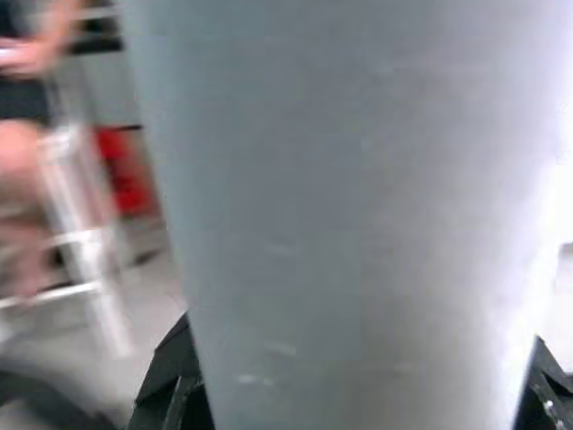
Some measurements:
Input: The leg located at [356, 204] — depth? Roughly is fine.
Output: 5 centimetres
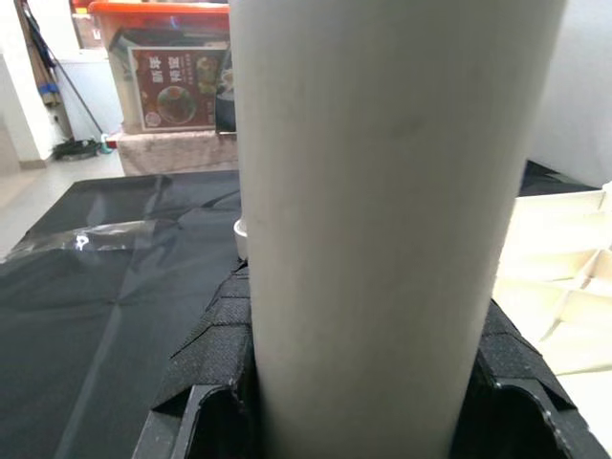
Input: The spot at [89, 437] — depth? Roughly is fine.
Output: 25 centimetres
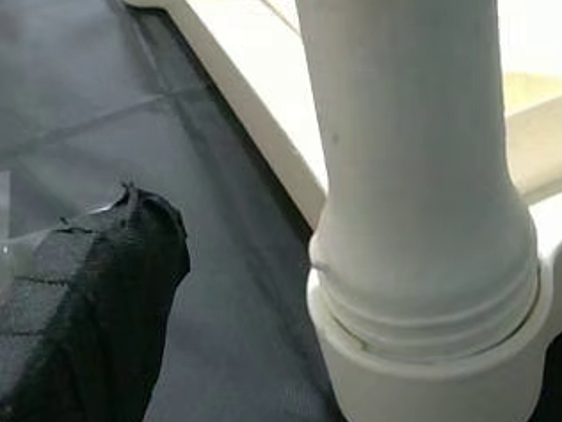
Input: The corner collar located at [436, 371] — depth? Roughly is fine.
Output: 15 centimetres
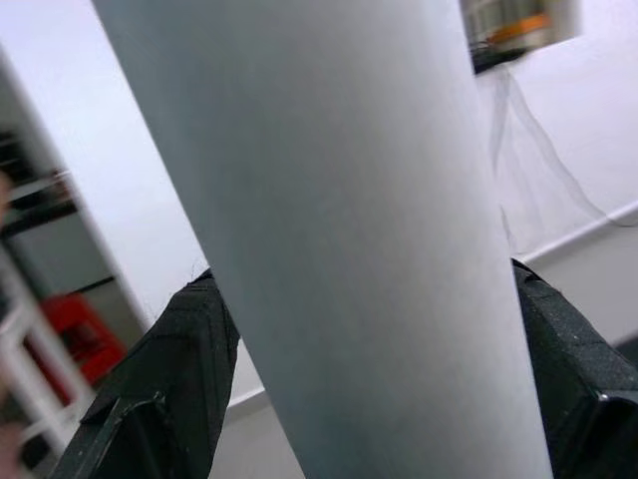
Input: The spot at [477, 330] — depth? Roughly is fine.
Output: 5 centimetres
